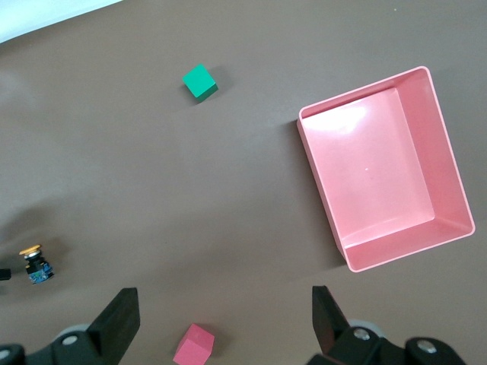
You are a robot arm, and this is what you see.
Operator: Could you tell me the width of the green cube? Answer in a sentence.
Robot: It measures about 1.9 inches.
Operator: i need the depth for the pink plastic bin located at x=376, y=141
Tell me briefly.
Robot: 24.5 inches or so.
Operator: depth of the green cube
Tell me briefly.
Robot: Somewhere near 22.4 inches.
